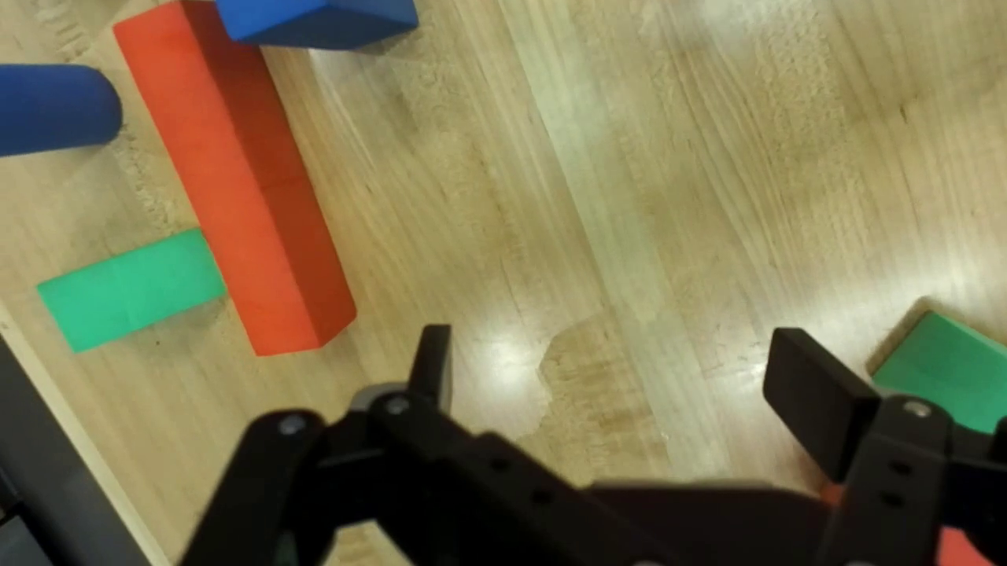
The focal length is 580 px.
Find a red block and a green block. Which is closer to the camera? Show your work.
Red block: at (235, 181), depth ≈ 24.2 cm
Green block: at (134, 286), depth ≈ 27.7 cm
Depths: 24.2 < 27.7
Closer to the camera: red block
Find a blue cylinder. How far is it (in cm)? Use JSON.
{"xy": [54, 108], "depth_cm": 25.2}
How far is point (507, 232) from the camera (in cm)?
26.5
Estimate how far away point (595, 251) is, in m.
0.258
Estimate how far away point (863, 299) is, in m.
0.238
